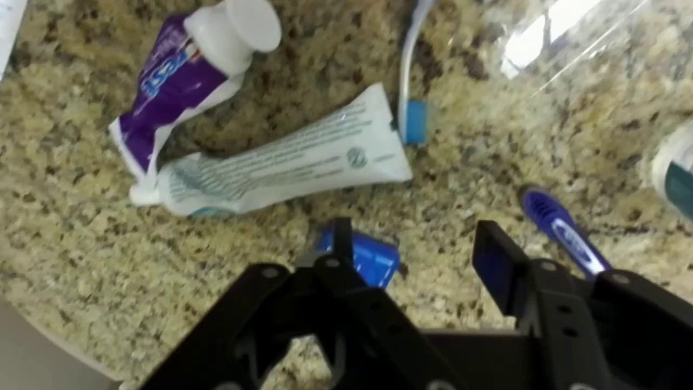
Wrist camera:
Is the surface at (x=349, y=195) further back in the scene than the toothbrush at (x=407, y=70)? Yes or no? Yes.
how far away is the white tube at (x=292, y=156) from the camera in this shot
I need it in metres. About 0.217 metres.
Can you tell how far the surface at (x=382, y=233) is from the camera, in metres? About 0.250 metres.
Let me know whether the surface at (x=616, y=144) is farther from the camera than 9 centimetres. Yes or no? Yes.
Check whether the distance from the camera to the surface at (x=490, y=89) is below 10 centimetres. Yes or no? No.
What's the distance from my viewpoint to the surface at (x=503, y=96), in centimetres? About 20.1 centimetres.
